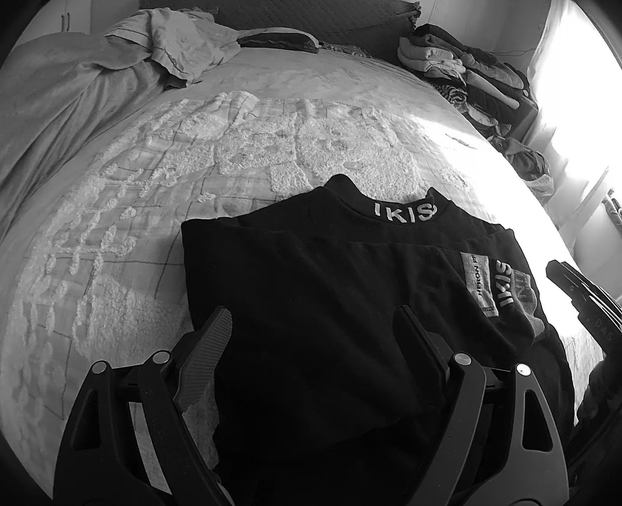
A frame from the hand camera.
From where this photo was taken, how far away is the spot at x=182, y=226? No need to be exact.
It's roughly 16 cm from the lens.
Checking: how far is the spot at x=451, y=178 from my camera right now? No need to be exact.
The camera is 34 cm from the spot at x=451, y=178.
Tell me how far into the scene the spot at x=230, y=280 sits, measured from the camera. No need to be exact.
The camera is 14 cm from the spot at x=230, y=280.
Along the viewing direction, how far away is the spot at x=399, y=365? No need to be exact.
Roughly 13 cm from the viewpoint.
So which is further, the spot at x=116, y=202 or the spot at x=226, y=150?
The spot at x=226, y=150 is farther.
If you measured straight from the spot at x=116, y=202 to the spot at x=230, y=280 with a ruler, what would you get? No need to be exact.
18 cm or so.
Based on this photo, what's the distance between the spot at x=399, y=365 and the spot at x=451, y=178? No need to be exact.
They're about 34 cm apart.
